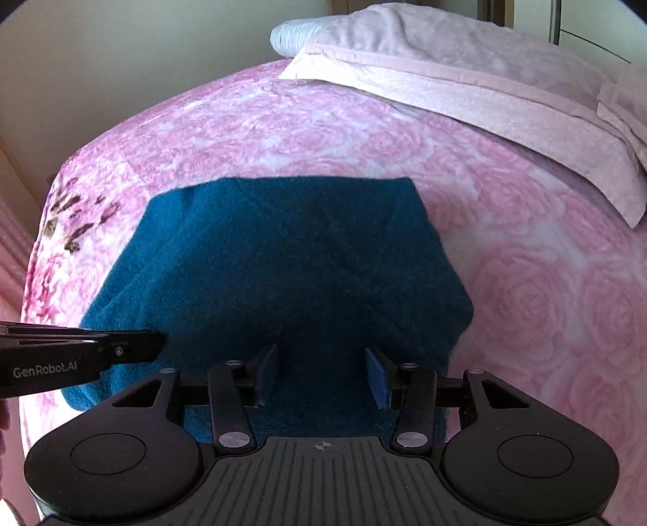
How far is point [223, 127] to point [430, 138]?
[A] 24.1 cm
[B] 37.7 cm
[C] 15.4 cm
[B] 37.7 cm
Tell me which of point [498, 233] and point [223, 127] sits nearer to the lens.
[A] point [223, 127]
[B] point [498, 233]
[B] point [498, 233]
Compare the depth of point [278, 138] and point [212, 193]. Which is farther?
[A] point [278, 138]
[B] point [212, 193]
[A] point [278, 138]
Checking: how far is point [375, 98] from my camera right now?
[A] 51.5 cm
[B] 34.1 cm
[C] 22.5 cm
[A] 51.5 cm
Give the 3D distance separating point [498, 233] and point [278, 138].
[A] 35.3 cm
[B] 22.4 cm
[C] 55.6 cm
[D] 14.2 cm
[A] 35.3 cm
